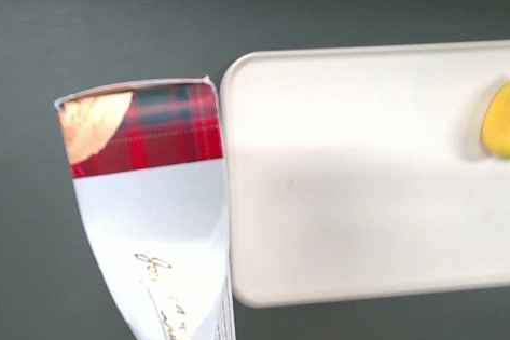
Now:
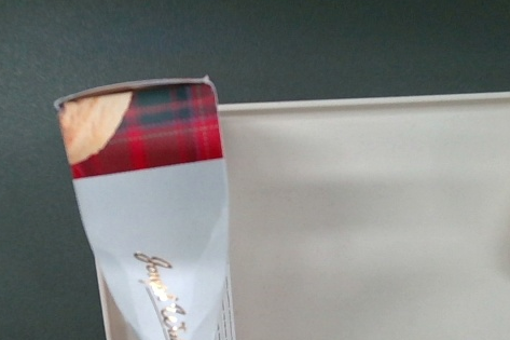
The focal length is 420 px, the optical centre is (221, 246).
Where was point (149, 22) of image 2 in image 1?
[255, 4]
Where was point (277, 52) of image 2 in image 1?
[324, 20]
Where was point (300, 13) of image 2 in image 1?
out of view
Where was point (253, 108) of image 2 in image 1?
[310, 52]
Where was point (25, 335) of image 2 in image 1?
hidden
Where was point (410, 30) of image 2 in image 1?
[400, 6]
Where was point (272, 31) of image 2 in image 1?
[321, 8]
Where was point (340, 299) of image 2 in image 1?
[354, 167]
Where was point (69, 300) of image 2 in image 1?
hidden
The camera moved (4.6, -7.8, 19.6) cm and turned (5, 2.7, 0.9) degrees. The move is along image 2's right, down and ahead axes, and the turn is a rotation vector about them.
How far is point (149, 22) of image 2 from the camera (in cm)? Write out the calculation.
In image 1: (255, 4)
Lens distortion: small
With the camera's turn undone = (255, 4) rotated by (-5, -2.7, -0.9) degrees = (231, 51)
Disparity in x = 231 - 149 = 82 px
Pixels from centre = 231 - 221 = 10 px
Depth = (focal length * move right - pixels from centre * move ahead) / disparity = (420 * 4.6 - 10 * 19.6) / 82 = (1932 - 196) / 82 = 1736 / 82 = 21.2 cm
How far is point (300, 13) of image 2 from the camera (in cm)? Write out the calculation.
In image 1: out of view, so can't triangulate
Depth ≈ 21.8 cm
